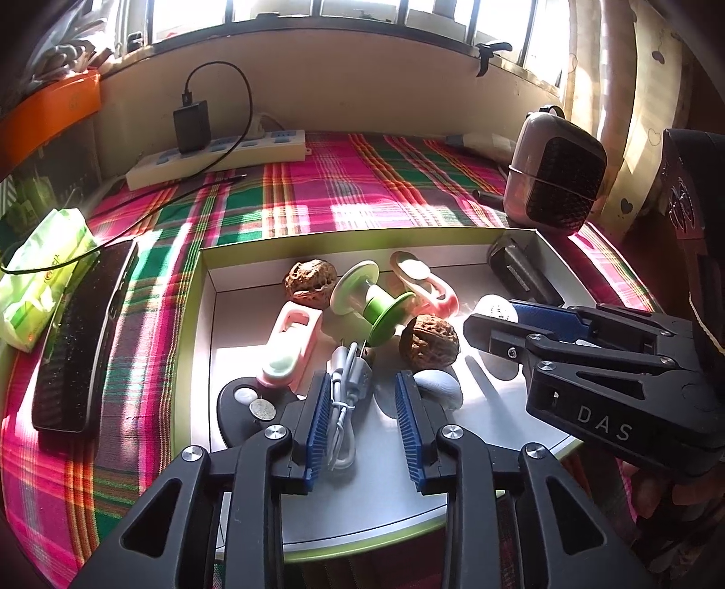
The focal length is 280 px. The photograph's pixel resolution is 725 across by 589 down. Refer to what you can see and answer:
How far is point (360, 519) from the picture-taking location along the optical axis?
3.61 inches

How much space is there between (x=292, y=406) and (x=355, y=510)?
0.055m

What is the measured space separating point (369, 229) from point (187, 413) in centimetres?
13.3

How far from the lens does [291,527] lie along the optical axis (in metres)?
0.086

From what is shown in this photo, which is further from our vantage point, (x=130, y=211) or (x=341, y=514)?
(x=130, y=211)

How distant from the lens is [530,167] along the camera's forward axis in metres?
0.212

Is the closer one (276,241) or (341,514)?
(341,514)

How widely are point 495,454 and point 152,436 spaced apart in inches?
5.90

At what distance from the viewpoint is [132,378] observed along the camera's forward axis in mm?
116

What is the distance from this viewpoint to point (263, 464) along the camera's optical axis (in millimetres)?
63

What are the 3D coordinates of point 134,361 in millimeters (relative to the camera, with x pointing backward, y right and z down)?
(-123, -135, 32)

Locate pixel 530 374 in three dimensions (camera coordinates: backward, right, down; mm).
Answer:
(-91, 64, 25)

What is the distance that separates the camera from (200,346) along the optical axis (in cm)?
12.0

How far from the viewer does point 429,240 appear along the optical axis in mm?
174

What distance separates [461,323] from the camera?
165mm

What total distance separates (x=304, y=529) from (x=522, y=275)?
0.627ft

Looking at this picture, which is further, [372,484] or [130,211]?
[130,211]

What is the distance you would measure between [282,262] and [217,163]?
23.7 cm

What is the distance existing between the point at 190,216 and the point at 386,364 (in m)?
0.222

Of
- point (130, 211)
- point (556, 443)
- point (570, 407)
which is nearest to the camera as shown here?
point (570, 407)

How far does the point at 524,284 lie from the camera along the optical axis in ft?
0.538

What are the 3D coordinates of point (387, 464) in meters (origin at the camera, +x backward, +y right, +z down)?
(-0.109, 0.011, 0.069)

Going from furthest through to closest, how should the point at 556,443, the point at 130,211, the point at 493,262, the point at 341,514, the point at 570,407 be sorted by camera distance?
the point at 130,211
the point at 493,262
the point at 556,443
the point at 341,514
the point at 570,407
